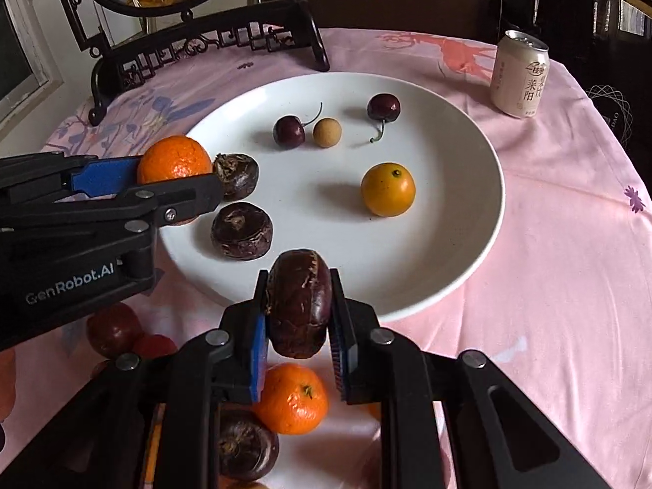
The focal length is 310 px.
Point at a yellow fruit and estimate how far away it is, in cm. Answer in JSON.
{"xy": [388, 186], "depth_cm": 18.3}
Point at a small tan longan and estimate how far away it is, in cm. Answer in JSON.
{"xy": [328, 132], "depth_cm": 24.7}
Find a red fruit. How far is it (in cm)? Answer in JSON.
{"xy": [113, 329], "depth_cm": 14.7}
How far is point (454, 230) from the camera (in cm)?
18.1
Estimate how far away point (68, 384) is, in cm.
14.5
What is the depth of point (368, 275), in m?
0.179
